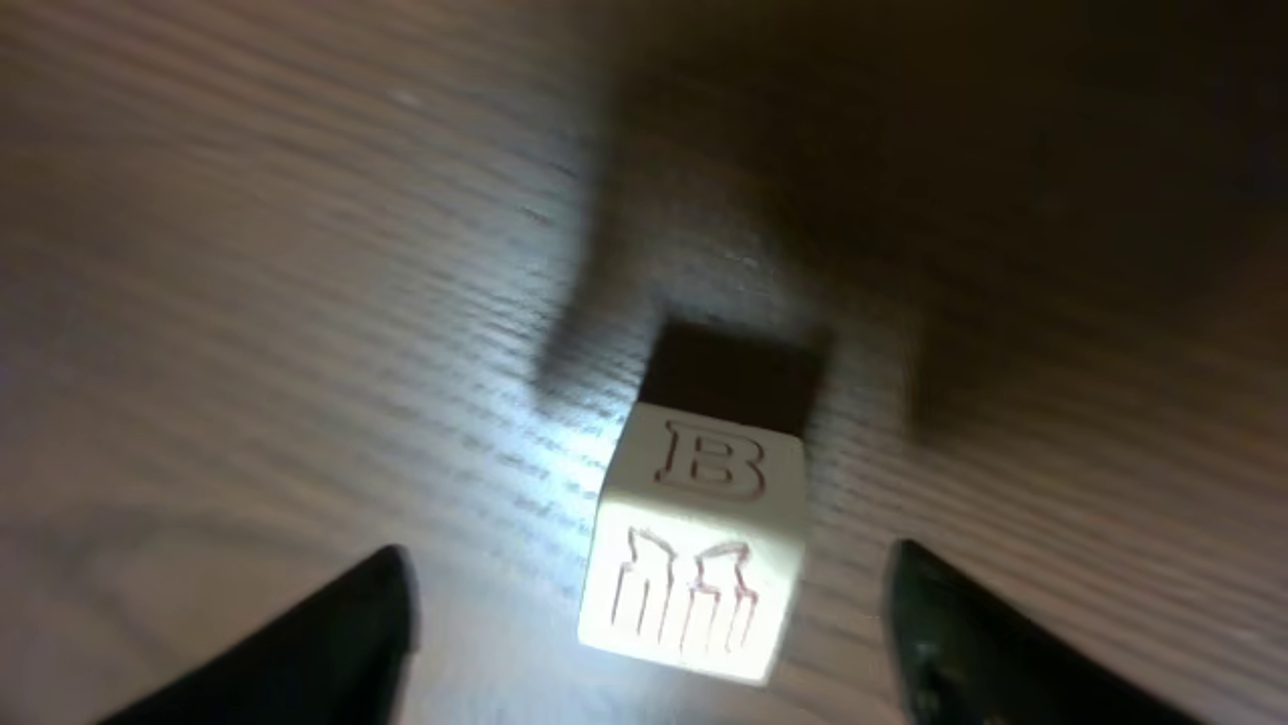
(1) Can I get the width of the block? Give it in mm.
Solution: I'd estimate 29 mm.
